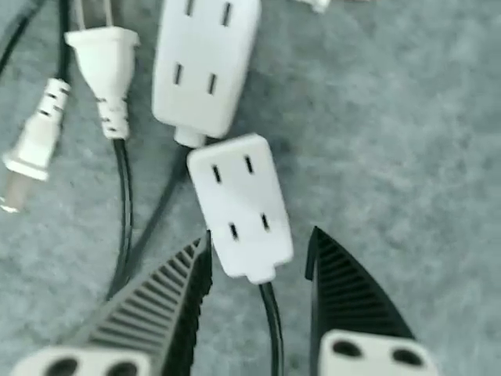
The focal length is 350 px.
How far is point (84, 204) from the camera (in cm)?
12.6
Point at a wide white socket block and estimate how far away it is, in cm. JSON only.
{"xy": [237, 222], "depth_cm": 12.6}
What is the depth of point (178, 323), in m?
0.08
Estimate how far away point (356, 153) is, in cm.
12.0
